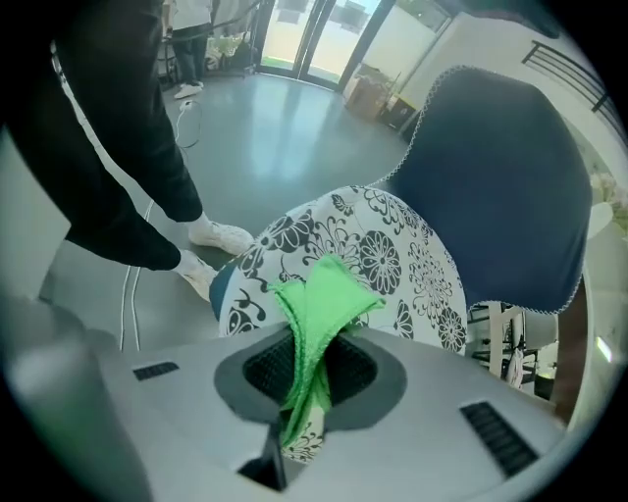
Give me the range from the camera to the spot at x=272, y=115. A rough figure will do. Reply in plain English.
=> The camera is separated from the spot at x=272, y=115 by 993 mm.
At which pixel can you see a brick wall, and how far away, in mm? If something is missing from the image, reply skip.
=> skip
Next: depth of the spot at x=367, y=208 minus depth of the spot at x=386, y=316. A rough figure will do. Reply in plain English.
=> From the viewpoint, the spot at x=367, y=208 is farther than the spot at x=386, y=316 by approximately 36 mm.
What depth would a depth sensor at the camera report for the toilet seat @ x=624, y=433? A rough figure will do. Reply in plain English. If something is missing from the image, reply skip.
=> skip
